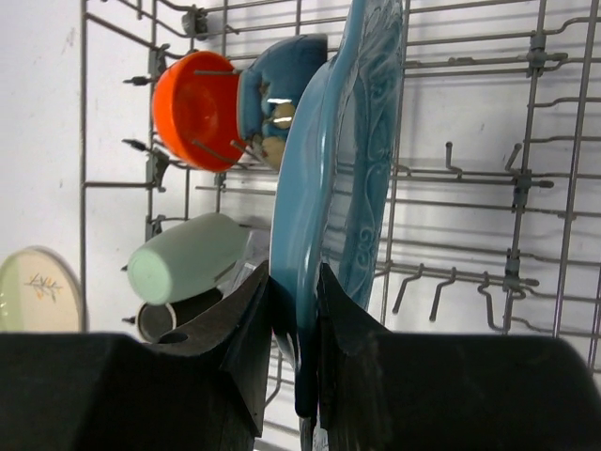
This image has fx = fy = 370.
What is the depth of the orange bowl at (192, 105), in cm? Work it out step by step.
Physical span ≈ 10.1 cm
Edge pixels: (193, 53), (200, 167)
Span in the image = sqrt((200 - 193)^2 + (167 - 53)^2) = 114 px
Distance = focal length * physical span / span in the image = 370 * 10.1 / 114 = 32.8 cm
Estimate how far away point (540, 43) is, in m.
0.302
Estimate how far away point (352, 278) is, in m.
0.192
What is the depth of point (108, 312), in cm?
56.1
